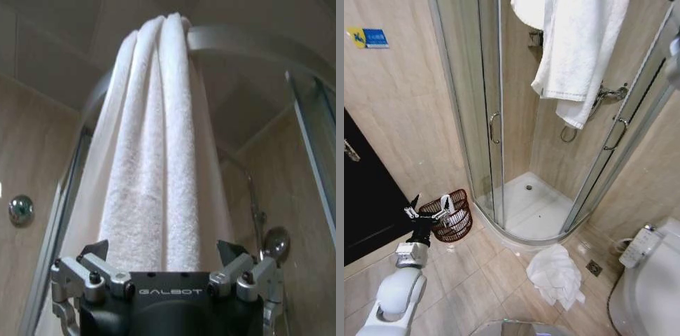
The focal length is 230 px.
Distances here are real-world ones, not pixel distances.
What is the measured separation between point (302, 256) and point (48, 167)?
43.40 inches

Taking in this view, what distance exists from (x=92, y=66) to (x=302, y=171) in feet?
3.211

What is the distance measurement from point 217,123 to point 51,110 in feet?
2.782

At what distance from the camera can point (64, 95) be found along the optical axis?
1127 mm

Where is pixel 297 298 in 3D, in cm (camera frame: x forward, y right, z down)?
(89.3, 48.7, 36.9)

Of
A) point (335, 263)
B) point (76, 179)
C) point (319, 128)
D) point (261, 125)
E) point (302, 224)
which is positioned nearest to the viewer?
point (319, 128)

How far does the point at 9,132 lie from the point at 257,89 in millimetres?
1126

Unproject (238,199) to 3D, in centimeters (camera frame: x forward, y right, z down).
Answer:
(122.0, 36.6, 12.2)

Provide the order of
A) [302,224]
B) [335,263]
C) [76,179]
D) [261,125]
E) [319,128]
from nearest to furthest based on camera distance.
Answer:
[319,128]
[76,179]
[335,263]
[302,224]
[261,125]

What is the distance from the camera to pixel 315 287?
2.796 feet

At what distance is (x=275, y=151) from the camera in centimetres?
113.0

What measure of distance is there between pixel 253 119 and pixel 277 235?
43.2 centimetres

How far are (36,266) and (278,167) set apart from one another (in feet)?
3.595

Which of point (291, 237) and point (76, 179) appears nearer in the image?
point (76, 179)

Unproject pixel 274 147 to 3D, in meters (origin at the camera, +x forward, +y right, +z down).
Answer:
(1.139, 0.513, -0.074)

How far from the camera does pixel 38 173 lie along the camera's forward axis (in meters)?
0.986

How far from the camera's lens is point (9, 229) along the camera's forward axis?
85.1cm

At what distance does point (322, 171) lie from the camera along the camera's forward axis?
18.88 inches

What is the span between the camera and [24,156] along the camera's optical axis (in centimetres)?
97.8

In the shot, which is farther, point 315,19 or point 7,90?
point 7,90

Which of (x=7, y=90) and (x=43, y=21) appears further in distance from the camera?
(x=7, y=90)

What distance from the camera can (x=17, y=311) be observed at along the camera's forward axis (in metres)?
0.772

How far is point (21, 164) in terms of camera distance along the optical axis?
96.3 centimetres
